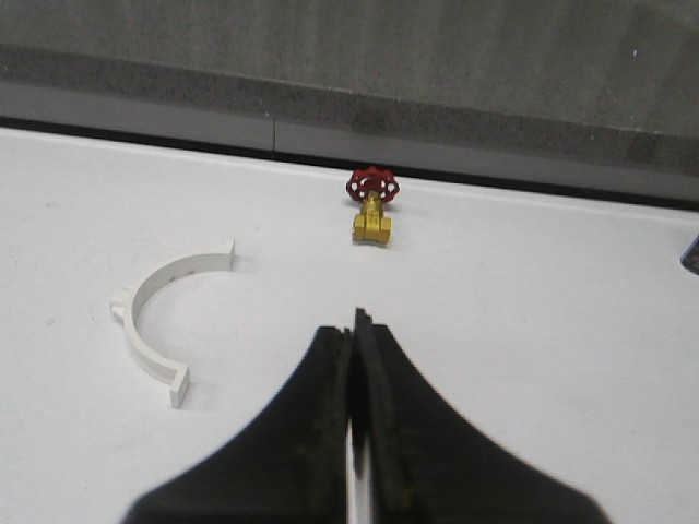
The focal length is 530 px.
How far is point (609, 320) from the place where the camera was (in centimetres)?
46.8

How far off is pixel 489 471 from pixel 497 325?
398 mm

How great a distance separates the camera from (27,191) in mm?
496

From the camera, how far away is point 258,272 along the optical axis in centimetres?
46.0

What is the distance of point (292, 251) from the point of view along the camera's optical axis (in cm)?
48.4

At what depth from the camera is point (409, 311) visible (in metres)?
0.448

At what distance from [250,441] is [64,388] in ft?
1.115

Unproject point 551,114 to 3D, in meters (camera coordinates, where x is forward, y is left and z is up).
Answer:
(0.547, -0.204, 0.126)

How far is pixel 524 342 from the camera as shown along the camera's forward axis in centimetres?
43.8

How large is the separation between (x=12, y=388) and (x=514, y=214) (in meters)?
0.468

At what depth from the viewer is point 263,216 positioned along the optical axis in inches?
20.33

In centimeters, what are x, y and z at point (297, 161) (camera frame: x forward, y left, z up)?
(60.0, 5.9, 8.6)

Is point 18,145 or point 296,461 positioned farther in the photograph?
point 18,145

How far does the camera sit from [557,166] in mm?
588

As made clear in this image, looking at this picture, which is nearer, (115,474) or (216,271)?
(115,474)

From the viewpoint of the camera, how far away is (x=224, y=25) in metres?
0.591

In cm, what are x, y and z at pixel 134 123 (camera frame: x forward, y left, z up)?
(57.3, 22.9, 12.1)

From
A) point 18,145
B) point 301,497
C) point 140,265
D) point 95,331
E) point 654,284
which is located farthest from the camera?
point 18,145

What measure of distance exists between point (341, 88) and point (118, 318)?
295mm

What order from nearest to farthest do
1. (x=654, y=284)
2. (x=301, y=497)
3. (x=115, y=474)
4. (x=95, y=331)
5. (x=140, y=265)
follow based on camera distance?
(x=301, y=497) → (x=115, y=474) → (x=95, y=331) → (x=140, y=265) → (x=654, y=284)

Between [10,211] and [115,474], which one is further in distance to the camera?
[10,211]

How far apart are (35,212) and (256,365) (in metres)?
0.255

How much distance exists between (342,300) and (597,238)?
28.9 centimetres
